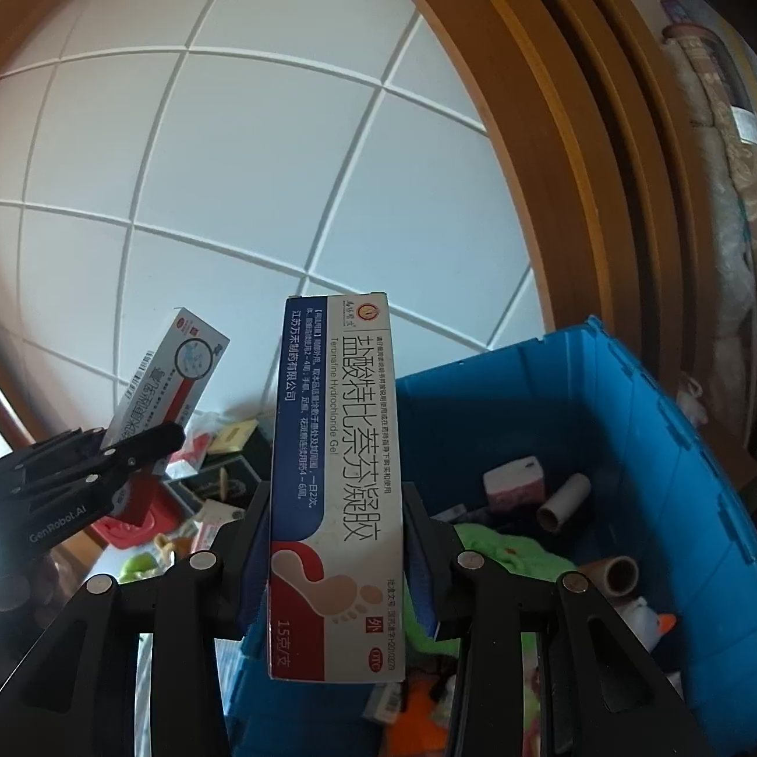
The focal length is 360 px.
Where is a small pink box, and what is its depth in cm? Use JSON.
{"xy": [513, 484], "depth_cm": 46.9}
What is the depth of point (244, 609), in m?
0.068
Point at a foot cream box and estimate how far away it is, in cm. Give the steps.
Location: (339, 484)
Edge pixels: (270, 489), (401, 488)
Size in pixels = √((401 - 270)² + (489 - 488)²) = 131 px
Real size ≈ 3.9 cm
Depth = focal length · real size / size in pixels = 360 · 3.9 / 131 = 10.7 cm
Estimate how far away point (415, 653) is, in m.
0.298
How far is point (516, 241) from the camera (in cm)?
62.4
